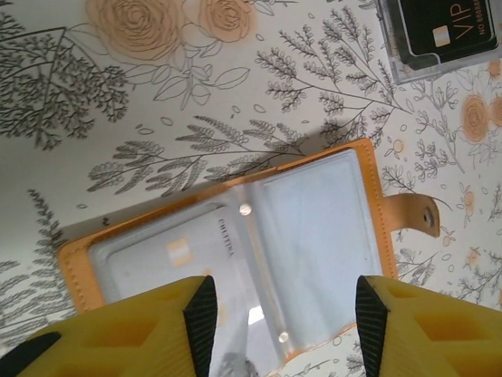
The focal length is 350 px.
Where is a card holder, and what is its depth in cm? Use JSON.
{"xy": [287, 235], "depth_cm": 17.5}
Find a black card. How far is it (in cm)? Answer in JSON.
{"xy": [440, 14], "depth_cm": 21.1}
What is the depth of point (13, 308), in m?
0.129
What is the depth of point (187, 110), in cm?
16.3
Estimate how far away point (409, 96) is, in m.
0.244
